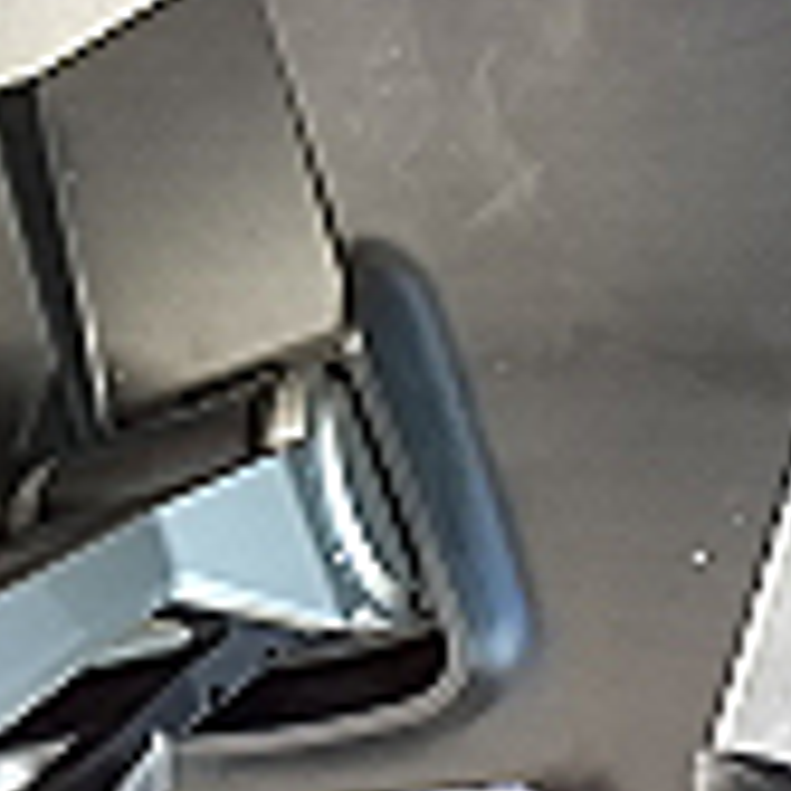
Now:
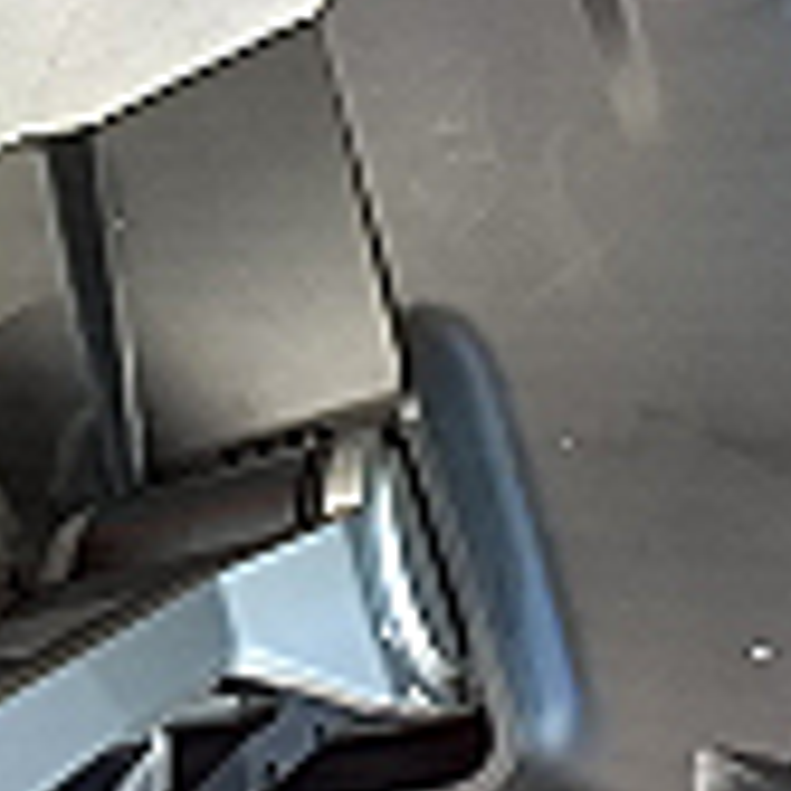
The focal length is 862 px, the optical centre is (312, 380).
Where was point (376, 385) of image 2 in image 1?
[321, 321]
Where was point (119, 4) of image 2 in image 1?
out of view
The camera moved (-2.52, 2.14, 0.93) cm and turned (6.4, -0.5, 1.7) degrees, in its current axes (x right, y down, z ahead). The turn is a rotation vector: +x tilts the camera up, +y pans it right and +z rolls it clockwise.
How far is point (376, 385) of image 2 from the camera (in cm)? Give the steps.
In image 1: (321, 321)
Lens distortion: small
Without the rotation = (321, 321) rotated by (-6.4, 0.5, -1.7) degrees = (328, 417)
Parallax in x = 328 − 376 = -48 px
Pixels from centre = 328 − 312 = 16 px
Depth = (focal length × move right − pixels from centre × move ahead) ÷ parallax = (862 × (-2.52) − 16 × 0.93) ÷ (-48) = (-2172.24 − 14.88) ÷ (-48) = -2187.12 ÷ (-48) = 45.6 cm
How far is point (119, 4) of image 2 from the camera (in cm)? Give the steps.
In image 1: out of view, so can't triangulate
Depth by eye ≈ 79.7 cm
